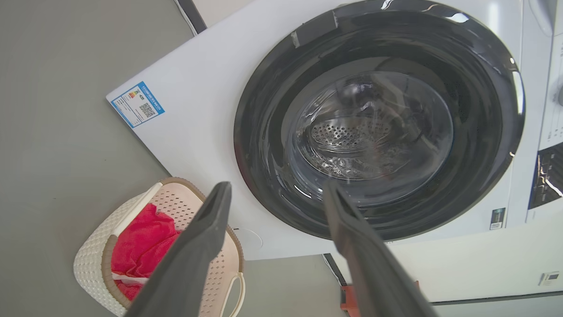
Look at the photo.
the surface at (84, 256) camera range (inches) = 13.9
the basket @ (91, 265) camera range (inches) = 13.0
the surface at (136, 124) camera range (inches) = 21.8
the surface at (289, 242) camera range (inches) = 27.0
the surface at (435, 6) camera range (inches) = 12.2
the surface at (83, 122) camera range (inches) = 19.4
